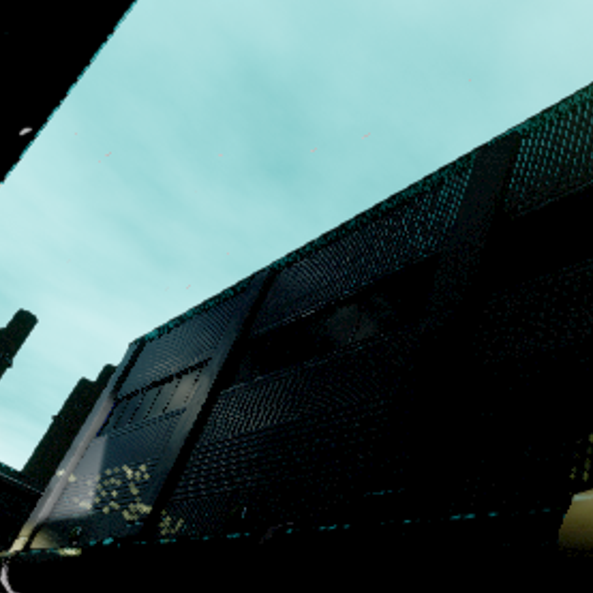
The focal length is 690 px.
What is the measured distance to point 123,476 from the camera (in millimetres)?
18377

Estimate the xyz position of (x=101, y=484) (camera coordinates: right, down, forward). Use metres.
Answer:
(-5.24, 5.36, 19.27)

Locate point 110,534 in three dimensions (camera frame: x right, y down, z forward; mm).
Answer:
(-4375, 5814, 16525)

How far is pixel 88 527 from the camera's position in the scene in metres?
17.9

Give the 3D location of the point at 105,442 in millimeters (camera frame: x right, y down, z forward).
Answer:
(-5641, 4631, 21481)

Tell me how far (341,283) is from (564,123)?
220 inches

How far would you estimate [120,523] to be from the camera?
16.4 metres

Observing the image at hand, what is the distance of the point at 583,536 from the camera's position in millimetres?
4524

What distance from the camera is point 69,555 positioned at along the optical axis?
12.9m

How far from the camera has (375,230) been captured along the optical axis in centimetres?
1572

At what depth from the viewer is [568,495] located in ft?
22.5

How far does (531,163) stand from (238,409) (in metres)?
7.93

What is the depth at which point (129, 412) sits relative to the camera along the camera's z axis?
22.0 meters

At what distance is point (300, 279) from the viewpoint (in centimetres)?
1740
